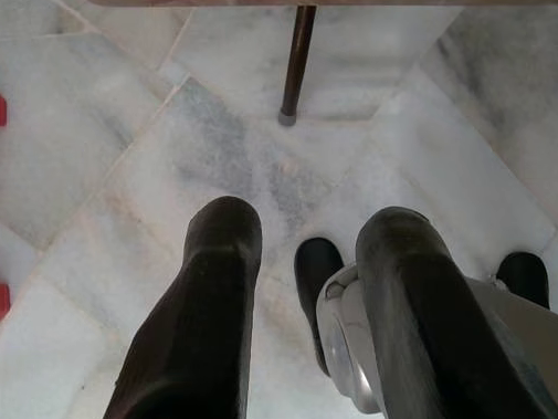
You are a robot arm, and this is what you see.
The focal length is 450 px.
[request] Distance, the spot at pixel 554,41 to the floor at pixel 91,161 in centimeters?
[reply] Approximately 70.3 centimeters.
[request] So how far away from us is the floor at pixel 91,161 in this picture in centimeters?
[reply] Approximately 65.2 centimeters.
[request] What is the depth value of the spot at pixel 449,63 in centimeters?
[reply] Approximately 64.6 centimeters.
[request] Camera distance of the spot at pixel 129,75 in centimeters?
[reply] Approximately 65.2 centimeters.
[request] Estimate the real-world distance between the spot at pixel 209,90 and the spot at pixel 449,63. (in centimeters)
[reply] Approximately 35.2 centimeters.
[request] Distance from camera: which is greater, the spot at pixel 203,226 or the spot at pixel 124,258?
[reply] The spot at pixel 124,258.
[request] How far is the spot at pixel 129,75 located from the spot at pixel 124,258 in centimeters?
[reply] Approximately 26.7 centimeters.
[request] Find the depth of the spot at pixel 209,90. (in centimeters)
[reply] Approximately 64.8 centimeters.
